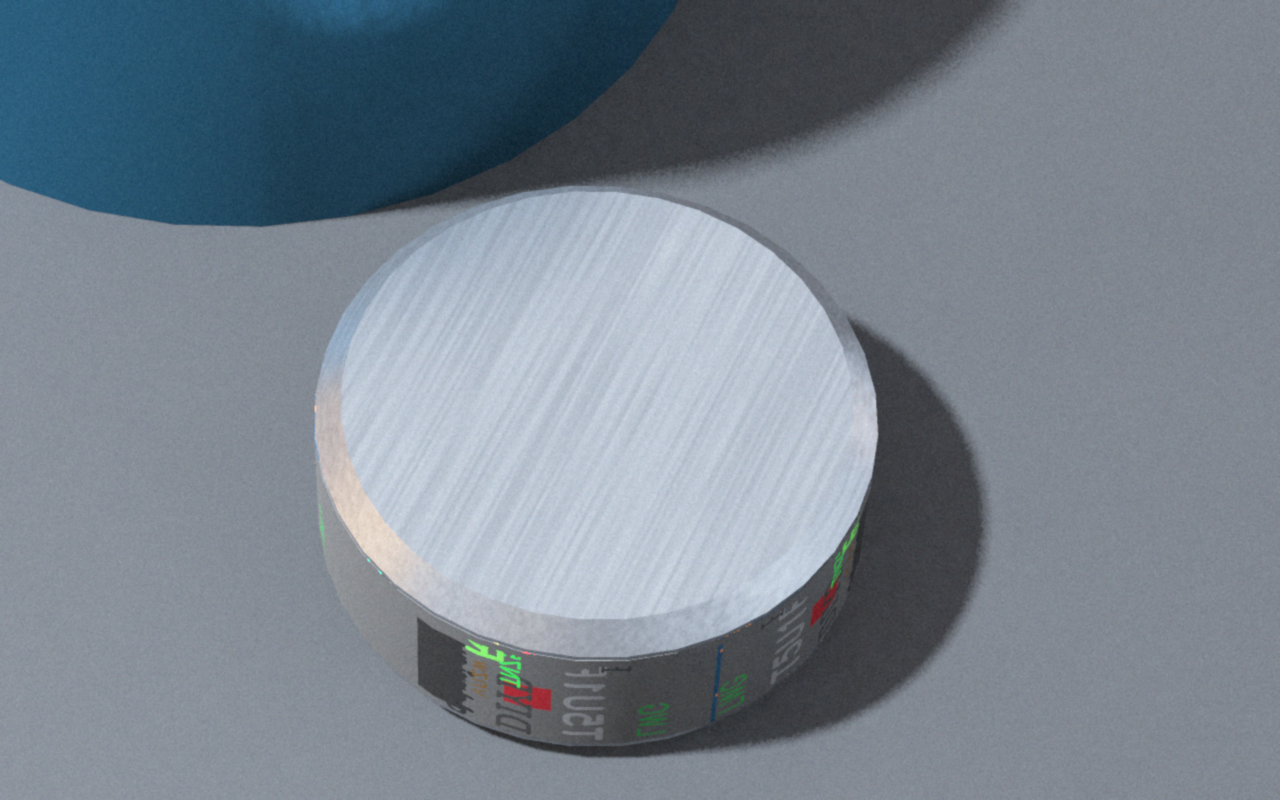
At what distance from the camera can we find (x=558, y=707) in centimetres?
62.5

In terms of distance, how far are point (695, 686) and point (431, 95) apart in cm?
11.0

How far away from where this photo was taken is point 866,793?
25.04 inches

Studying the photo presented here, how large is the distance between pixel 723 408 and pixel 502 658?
51 mm

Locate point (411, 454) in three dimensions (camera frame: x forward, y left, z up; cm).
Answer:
(62.5, 3.4, -0.8)

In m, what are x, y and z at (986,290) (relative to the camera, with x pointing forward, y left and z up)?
(0.688, -0.057, 0.018)

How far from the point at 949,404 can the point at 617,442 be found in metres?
0.07

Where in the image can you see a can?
(593, 464)

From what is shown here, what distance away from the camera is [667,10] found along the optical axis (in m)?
0.71

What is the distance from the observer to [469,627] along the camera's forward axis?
2.012ft

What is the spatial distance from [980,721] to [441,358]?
99mm

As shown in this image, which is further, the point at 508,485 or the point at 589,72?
the point at 589,72

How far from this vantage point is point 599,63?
27.48 inches

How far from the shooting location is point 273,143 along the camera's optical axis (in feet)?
2.20

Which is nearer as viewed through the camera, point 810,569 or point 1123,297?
point 810,569

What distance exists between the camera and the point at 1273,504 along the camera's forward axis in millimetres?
667

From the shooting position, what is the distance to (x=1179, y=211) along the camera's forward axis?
69.8 centimetres
